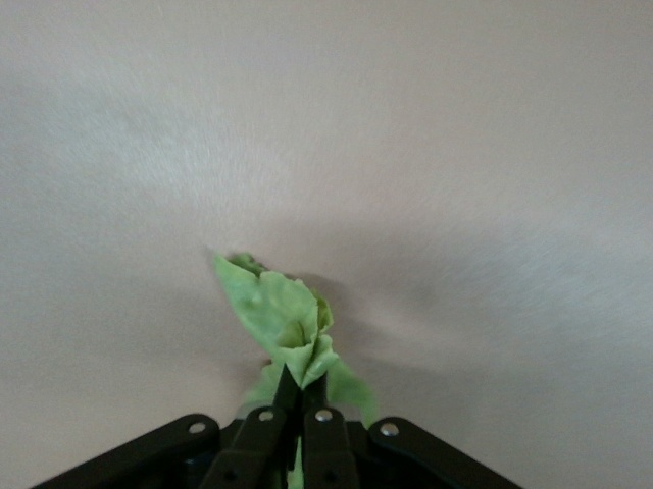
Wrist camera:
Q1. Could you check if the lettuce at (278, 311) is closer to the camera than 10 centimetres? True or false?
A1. false

